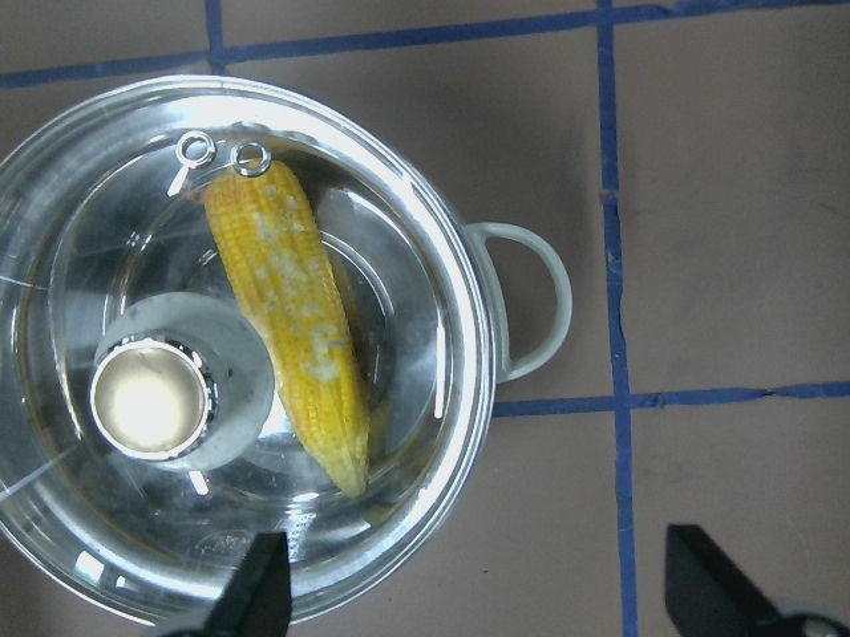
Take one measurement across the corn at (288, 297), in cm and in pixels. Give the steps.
True size: about 17.5 cm
Endpoints: (245, 177), (359, 494)
Size in the image = sqrt((359 - 245)^2 + (494 - 177)^2) = 337 px
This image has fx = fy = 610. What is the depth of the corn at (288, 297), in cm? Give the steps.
Depth = focal length * true size / size in the image = 610 * 17.5 / 337 = 31.7 cm
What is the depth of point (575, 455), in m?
0.397
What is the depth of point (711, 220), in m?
0.379
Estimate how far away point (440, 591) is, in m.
0.411
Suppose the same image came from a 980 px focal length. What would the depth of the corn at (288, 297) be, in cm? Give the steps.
Depth = focal length * true size / size in the image = 980 * 17.5 / 337 = 50.9 cm
